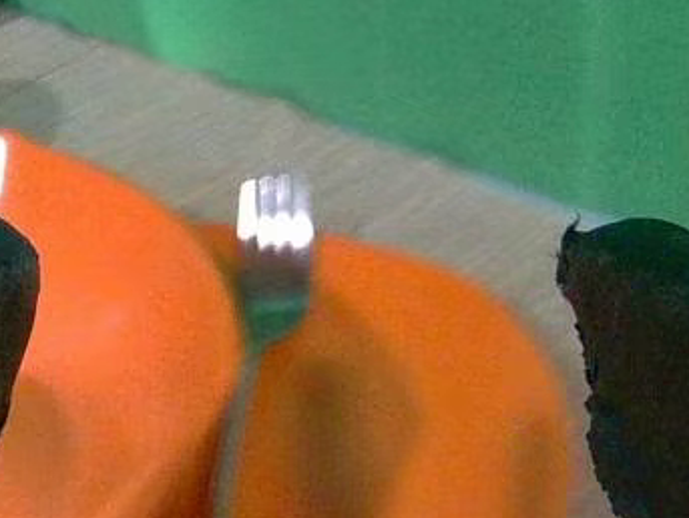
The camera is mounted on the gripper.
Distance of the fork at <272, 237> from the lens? 241 mm
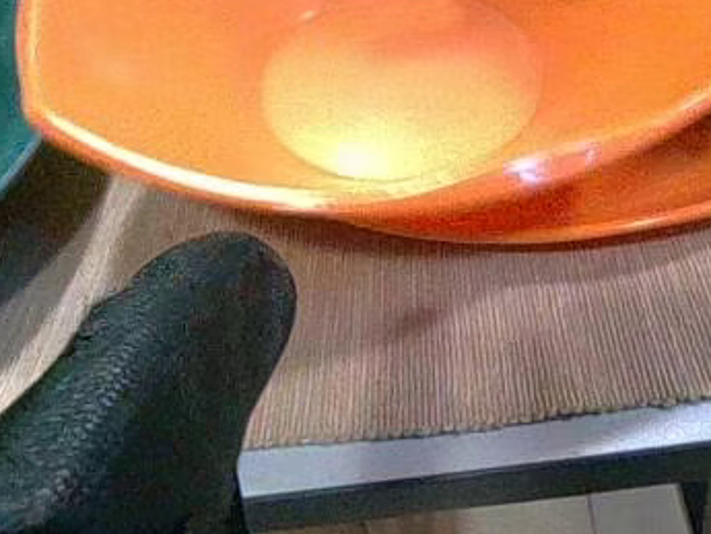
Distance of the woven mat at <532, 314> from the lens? 197 mm
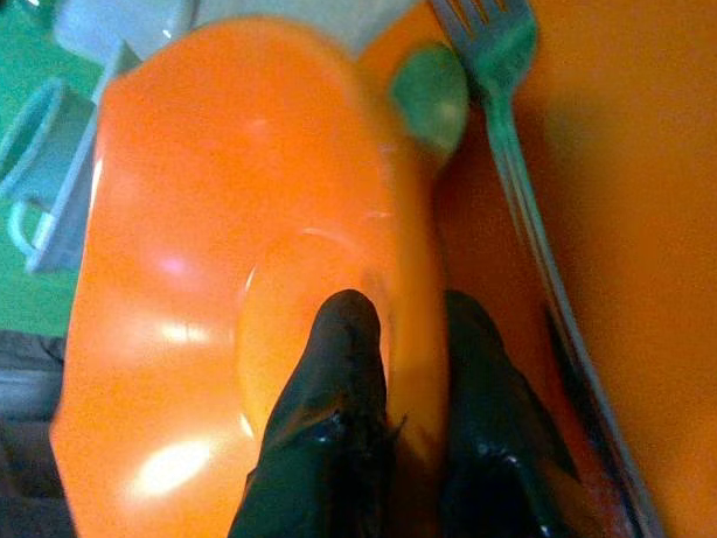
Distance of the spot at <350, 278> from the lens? 135 mm
